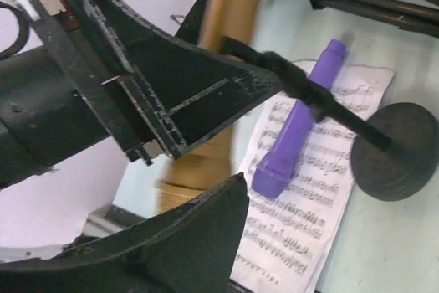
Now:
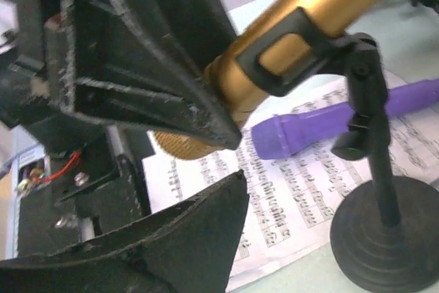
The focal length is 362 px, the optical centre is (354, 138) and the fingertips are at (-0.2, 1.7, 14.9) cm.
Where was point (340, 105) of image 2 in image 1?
[290, 116]
